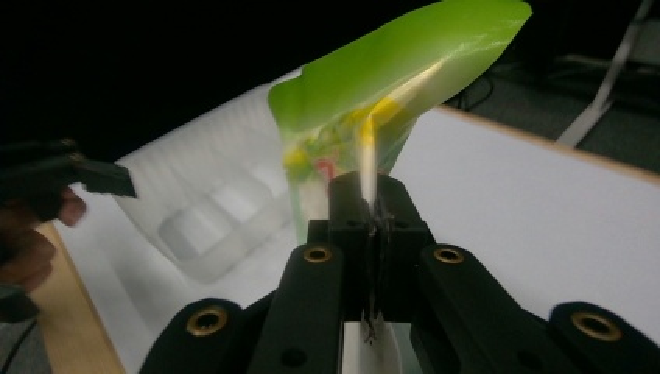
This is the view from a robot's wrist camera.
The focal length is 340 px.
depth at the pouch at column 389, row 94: 12.0 cm
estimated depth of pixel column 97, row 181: 23.9 cm
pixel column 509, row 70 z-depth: 192.0 cm
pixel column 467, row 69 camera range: 10.9 cm
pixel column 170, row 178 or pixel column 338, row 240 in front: Pixel column 338, row 240
